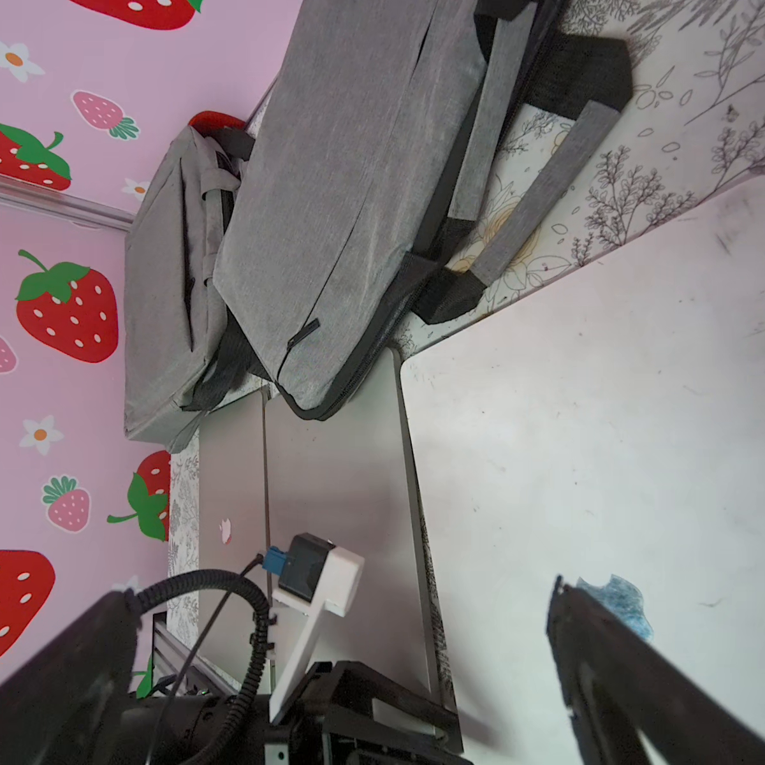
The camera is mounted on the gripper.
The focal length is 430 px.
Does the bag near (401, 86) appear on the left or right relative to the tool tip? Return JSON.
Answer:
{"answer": "right"}
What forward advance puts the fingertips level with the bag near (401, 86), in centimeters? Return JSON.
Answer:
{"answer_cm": 30.2}
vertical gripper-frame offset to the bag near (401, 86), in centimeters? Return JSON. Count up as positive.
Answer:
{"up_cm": 12.4}
